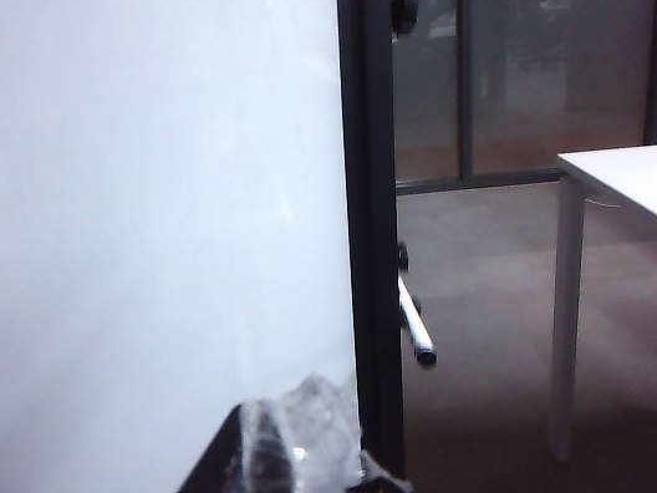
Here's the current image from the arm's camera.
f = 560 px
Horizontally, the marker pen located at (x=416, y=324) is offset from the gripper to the right.
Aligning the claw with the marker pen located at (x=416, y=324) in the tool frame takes 9.3 cm to the right and 24.9 cm down.
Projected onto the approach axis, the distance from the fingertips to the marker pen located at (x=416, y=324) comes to 27.5 cm.
